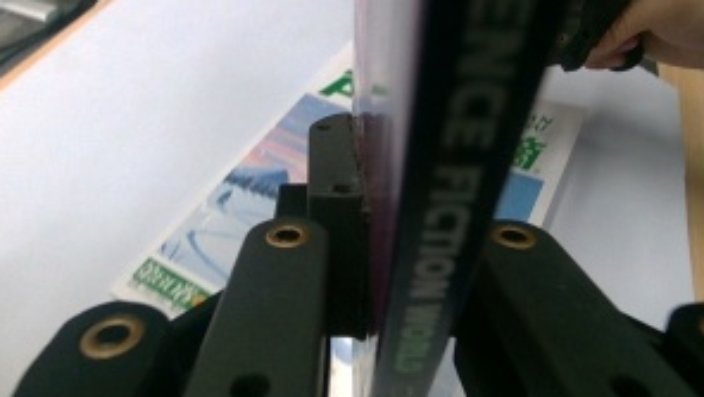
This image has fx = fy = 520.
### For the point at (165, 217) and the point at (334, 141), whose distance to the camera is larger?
point at (165, 217)

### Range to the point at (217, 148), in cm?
35.7

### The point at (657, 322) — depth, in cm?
27.9

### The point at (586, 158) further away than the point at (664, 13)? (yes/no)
yes

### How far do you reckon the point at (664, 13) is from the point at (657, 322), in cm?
16.1

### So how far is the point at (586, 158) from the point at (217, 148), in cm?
25.2

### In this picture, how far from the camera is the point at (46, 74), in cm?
41.3

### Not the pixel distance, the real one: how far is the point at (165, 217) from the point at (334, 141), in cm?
24.6

